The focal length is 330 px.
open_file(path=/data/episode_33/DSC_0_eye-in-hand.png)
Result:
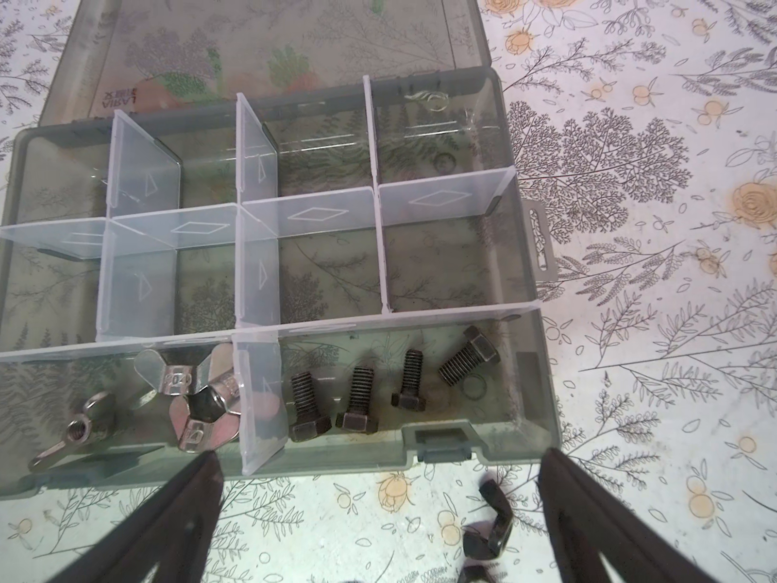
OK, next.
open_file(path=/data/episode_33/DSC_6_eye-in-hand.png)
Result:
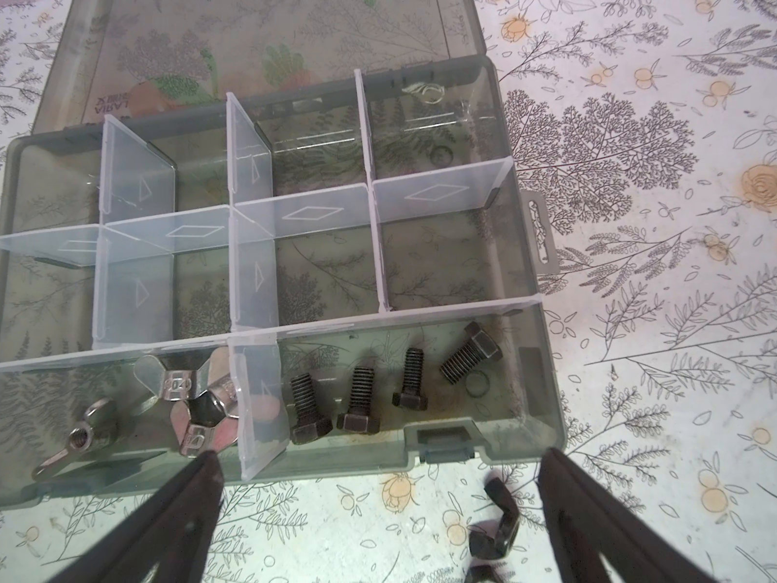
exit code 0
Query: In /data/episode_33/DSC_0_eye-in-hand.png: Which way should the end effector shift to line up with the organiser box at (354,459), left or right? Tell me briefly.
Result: left
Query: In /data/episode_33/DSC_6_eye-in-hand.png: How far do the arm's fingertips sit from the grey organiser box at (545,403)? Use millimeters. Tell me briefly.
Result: roughly 101mm
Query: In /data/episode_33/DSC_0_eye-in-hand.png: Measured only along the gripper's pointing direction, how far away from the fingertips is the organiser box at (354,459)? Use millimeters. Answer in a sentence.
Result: The organiser box at (354,459) is 45mm ahead.
